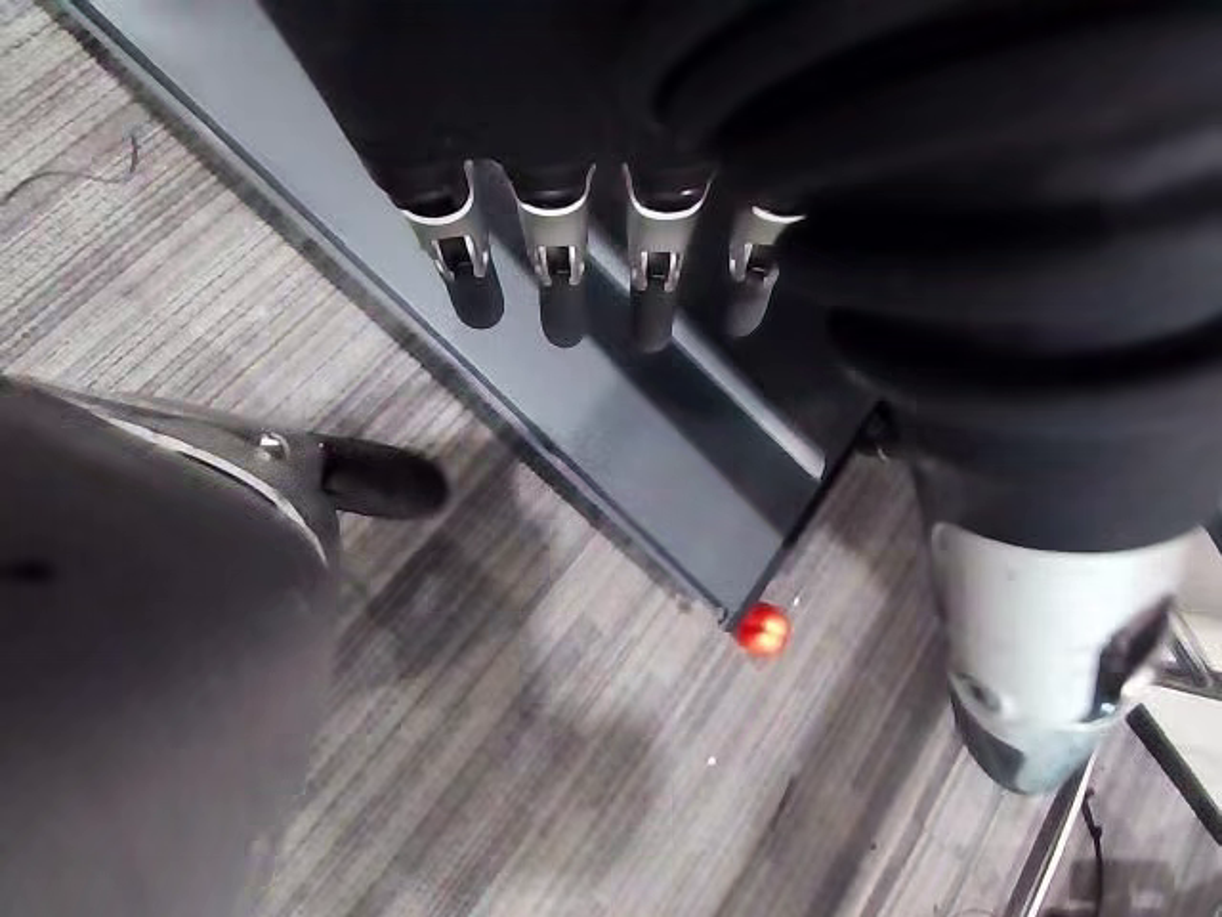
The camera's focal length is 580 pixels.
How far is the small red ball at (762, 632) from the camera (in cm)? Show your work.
Physical size ≈ 5.9 cm
Edges: (752, 653), (776, 605)
Size in the image = √((776 - 752)² + (653 - 605)²) = 54 px
Depth = focal length · physical size / size in the image = 580 · 5.9 / 54 = 63.4 cm
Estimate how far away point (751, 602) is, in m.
0.532
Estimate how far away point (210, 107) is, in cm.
39.6
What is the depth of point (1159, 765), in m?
0.970
